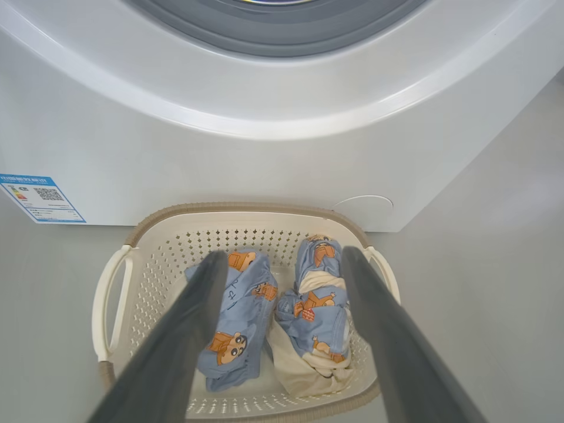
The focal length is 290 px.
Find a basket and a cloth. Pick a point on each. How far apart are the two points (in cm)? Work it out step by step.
Basket: pixel (191, 230), depth ≈ 36.9 cm
Cloth: pixel (228, 365), depth ≈ 33.6 cm
Offset across the image ≈ 16.4 cm
Depth offset = 36.9 - 33.6 = 3.3 cm
Distance = √(offset across the image² + depth offset²) = √(16.4² + 3.3²) = 16.7 cm
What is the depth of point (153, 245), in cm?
33.5
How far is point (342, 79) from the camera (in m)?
0.27
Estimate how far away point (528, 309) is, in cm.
52.7
